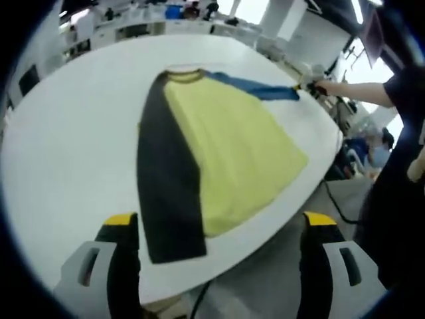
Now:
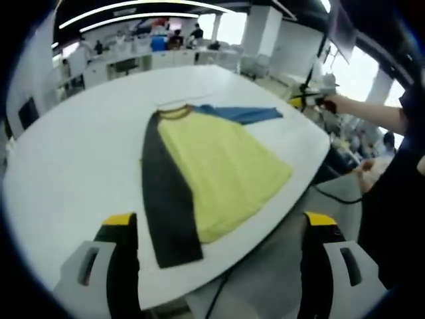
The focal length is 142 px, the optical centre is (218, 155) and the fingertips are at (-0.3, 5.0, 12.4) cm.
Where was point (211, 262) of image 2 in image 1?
[214, 260]
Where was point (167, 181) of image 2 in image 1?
[169, 151]
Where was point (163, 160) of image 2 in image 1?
[167, 126]
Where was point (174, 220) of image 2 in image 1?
[174, 204]
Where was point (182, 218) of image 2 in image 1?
[185, 203]
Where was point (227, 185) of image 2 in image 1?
[241, 165]
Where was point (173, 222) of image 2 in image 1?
[173, 205]
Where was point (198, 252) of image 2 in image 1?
[201, 247]
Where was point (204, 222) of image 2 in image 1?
[211, 210]
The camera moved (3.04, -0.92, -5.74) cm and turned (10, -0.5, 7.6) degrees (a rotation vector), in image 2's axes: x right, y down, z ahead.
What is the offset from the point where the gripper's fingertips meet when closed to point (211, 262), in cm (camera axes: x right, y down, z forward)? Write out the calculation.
Same point in image 1: (214, 260)
Lens distortion: too large to triangulate
Depth ~ 20.2 cm
Right of the camera ~ -1.3 cm
Down from the camera ~ 19.4 cm
From the fingertips = (right, down, depth) - fingertips = (-1.3, 19.4, 20.2) - (-0.3, 5.0, 12.4) = (-1.0, 14.4, 7.8) cm
Between the fingers? no
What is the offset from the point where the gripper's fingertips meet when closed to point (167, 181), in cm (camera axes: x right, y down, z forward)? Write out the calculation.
Same point in image 1: (169, 151)
Lens distortion: small
Corrected for the turn = (169, 151) rotated by (-10, 0.5, -7.6) degrees = (171, 182)
Parallax in x = 171 - 167 = 4 px, too small to triangulate
Depth ~ 29.4 cm
Right of the camera ~ -11.2 cm
Down from the camera ~ 5.6 cm
From the fingertips = (right, down, depth) - fingertips = (-11.2, 5.6, 29.4) - (-0.3, 5.0, 12.4) = (-10.9, 0.6, 17.0) cm
Between the fingers? no
